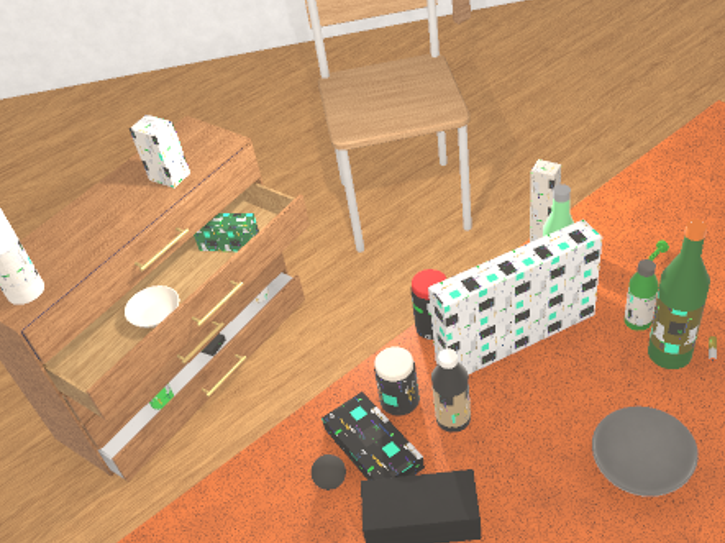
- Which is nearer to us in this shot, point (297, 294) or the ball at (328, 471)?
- The ball at (328, 471)
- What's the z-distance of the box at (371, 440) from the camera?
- 1.37 m
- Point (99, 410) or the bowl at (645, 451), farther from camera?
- Point (99, 410)
